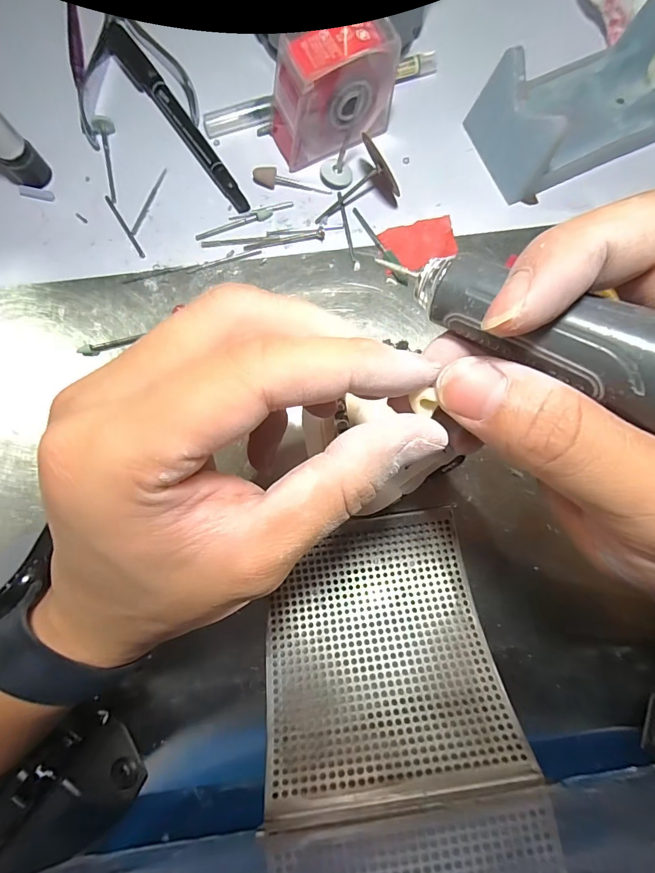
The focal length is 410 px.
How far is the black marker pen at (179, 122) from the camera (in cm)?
23.9
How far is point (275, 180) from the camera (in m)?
0.233
